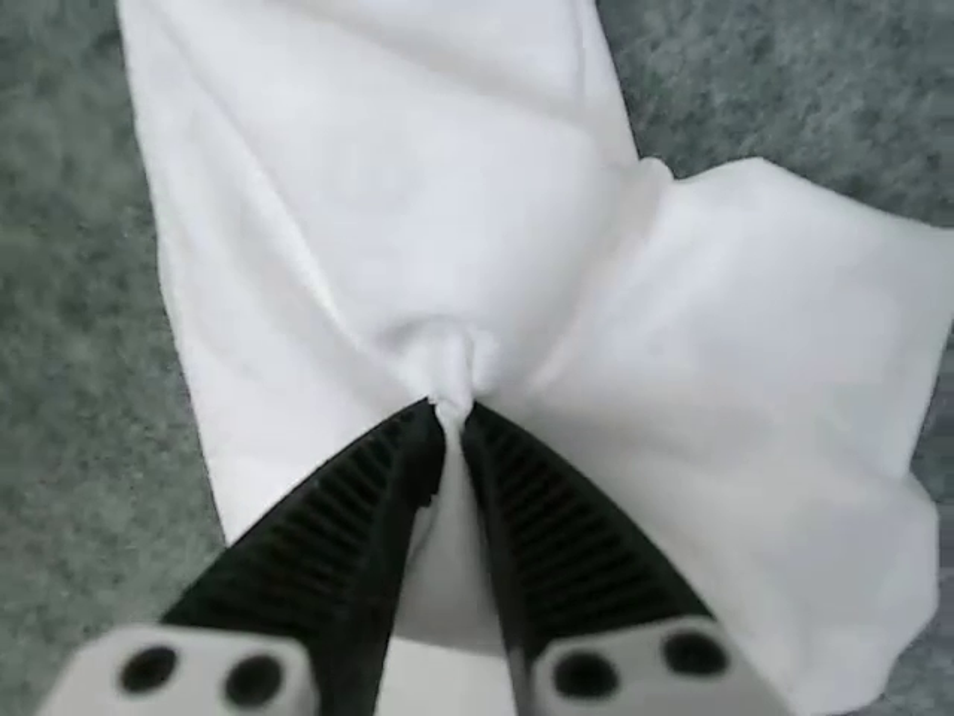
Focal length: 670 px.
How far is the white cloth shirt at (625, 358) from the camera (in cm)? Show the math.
Actual span ≈ 15.6 cm
Edges: (182, 358), (938, 358)
Span in the image = 938 - 182 = 756 px
Distance = focal length · actual span / span in the image = 670 · 15.6 / 756 = 13.8 cm
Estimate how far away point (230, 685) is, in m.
0.07
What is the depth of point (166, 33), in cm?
11.9
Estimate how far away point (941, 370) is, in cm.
14.5
